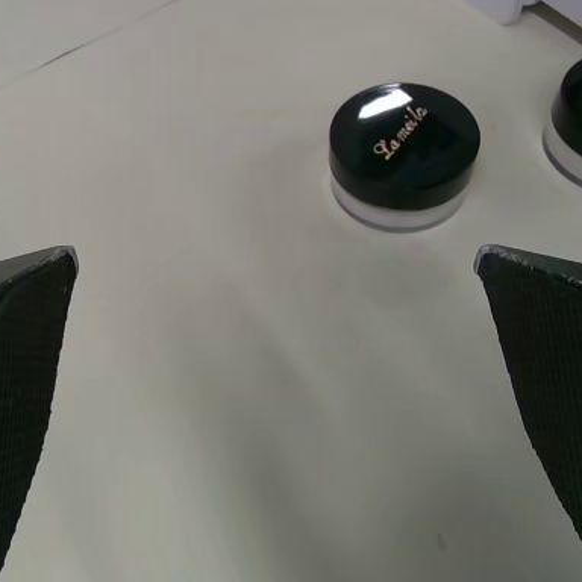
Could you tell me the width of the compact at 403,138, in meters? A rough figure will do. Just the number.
0.05
